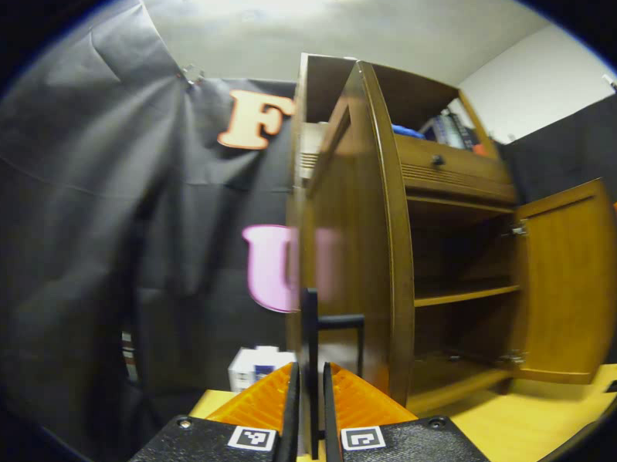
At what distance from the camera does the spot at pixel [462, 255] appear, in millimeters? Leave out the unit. 675
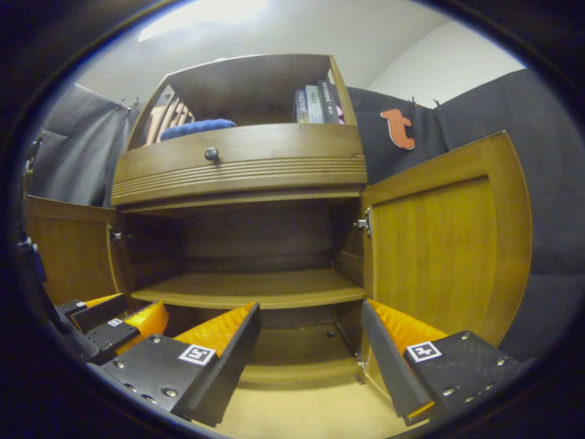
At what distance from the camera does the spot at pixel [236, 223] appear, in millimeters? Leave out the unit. 682
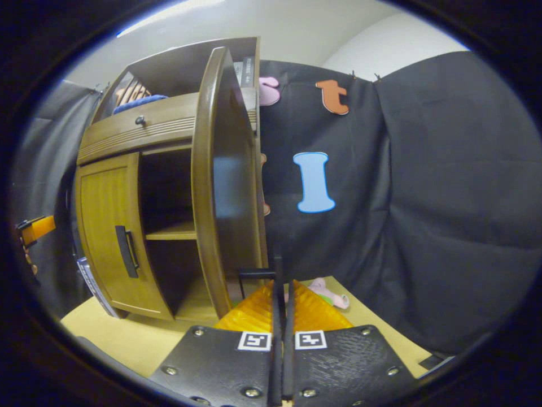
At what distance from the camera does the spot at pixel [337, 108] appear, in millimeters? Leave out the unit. 800
